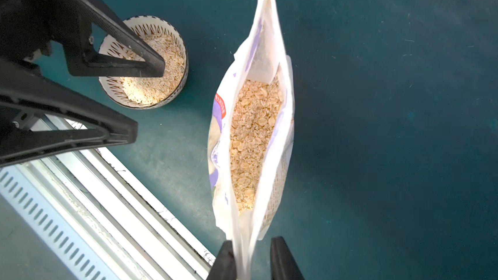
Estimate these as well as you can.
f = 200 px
How much lateral travel brings the tool tip in line with the bowl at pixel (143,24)? Give it in m. A rough figure will do. Return JSON. Use signs: + is right. Answer: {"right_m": -0.14}
How far in the gripper's pointing direction does the bowl lie beyond the fingertips? Give it in m. A rough figure will do. Return JSON. Answer: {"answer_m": 0.23}
by how far is the bowl above or below the gripper axis in the wrist cam image
Give it in m. A rough figure will do. Return JSON. Positive means up. Answer: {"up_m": 0.11}
